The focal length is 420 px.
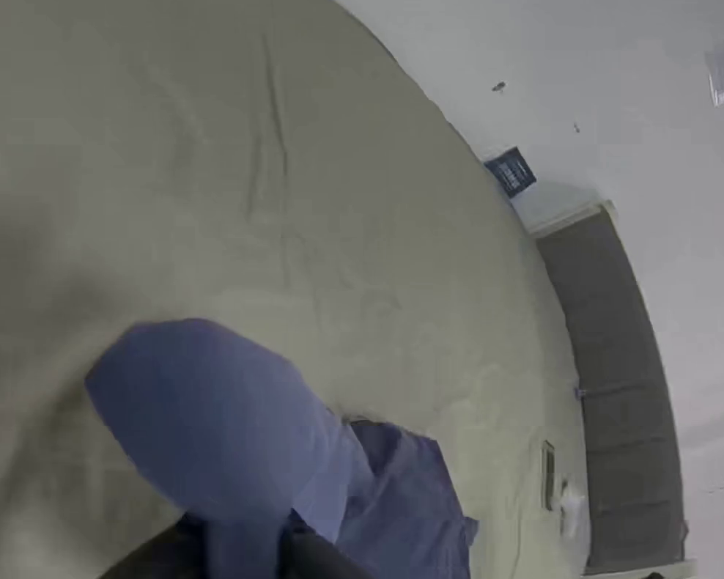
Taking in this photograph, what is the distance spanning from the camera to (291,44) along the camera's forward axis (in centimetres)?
56.6

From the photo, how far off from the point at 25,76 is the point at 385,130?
565mm

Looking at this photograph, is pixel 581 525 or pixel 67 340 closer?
pixel 67 340

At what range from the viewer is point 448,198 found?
800 millimetres

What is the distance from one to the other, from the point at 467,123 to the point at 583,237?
0.57m

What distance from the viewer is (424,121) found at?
95.5 cm

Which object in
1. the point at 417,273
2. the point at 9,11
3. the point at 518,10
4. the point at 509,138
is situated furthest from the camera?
the point at 509,138

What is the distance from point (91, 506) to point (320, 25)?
2.846ft

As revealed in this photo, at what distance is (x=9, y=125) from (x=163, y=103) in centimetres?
13.8

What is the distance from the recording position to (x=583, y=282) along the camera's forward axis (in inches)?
50.89

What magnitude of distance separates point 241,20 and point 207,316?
17.85 inches

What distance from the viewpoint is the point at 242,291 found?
0.30 meters

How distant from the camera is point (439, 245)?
654mm

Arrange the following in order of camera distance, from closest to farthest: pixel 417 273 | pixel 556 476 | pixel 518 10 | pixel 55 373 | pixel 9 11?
1. pixel 55 373
2. pixel 9 11
3. pixel 417 273
4. pixel 556 476
5. pixel 518 10

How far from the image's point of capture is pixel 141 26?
32.3cm

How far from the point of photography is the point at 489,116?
1.21m

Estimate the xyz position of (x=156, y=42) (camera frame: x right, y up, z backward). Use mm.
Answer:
(-182, 251, -331)

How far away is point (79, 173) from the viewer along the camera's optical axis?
223mm

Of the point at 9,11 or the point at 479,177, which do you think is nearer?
the point at 9,11

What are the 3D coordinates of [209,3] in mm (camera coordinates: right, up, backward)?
(-171, 386, -445)

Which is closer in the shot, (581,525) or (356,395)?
(356,395)

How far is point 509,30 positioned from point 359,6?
0.41m

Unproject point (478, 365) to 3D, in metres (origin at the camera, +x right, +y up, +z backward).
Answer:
(0.178, -0.109, -0.614)
